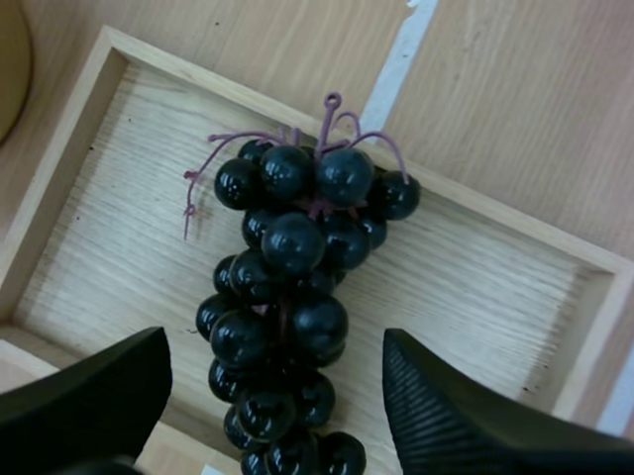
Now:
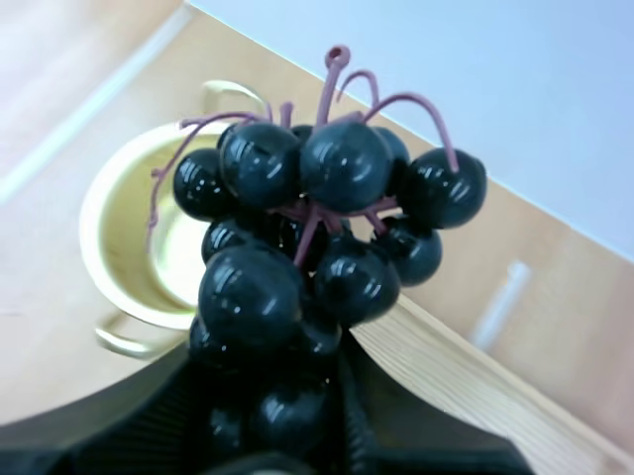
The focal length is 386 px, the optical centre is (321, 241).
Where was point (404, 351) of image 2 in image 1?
[160, 141]
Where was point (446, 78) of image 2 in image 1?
out of view
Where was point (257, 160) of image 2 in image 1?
moved
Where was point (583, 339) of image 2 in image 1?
[454, 35]
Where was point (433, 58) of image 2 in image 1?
out of view
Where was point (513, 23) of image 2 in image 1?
out of view
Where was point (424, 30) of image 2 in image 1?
out of view
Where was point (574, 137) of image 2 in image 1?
out of view
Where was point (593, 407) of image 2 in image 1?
[478, 139]
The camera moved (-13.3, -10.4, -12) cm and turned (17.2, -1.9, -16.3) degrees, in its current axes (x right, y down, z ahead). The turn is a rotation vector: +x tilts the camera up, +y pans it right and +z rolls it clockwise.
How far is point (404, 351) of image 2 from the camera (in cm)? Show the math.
Same point in image 1: (160, 141)
Lens distortion: small
Corrected for the turn = (160, 141) rotated by (-17.2, 1.9, 16.3) degrees = (198, 221)
Parallax in x = 198 - 404 = -206 px
Pixels from centre = 198 - 321 = -123 px
Depth = (focal length * move right - pixels from centre * move ahead) / parallax = (386 * (-13.3) - (-123) * (-12)) / (-206) = (-5133.8 - 1476) / (-206) = -6609.8 / (-206) = 32.1 cm
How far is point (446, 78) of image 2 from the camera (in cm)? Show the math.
Same point in image 1: out of view, so can't triangulate
Estimated depth ≈ 31.6 cm
